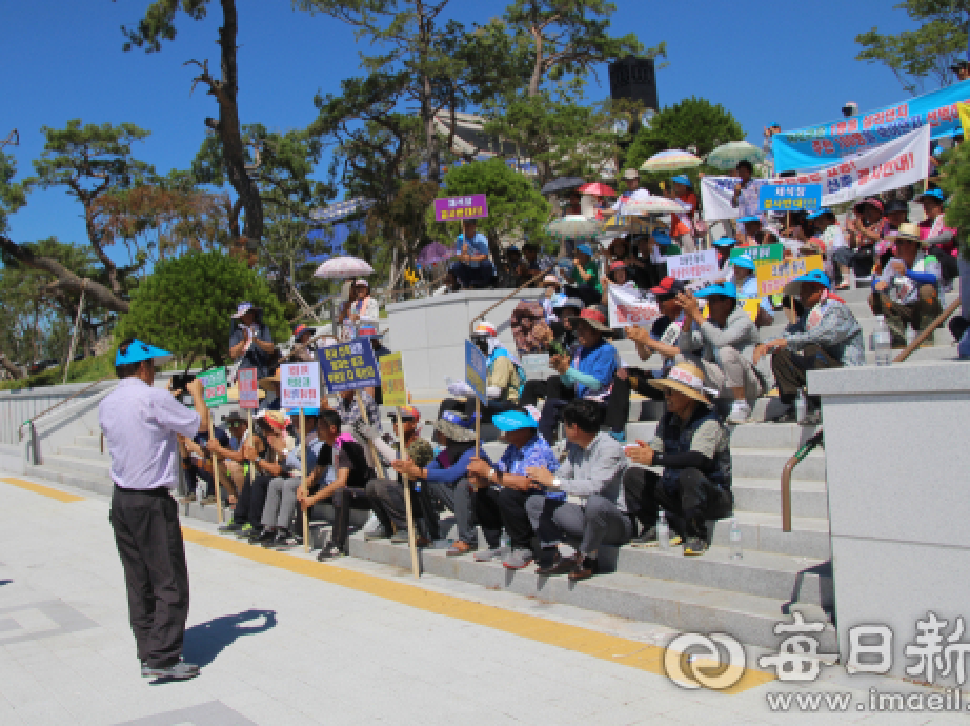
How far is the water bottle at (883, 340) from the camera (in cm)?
574.6
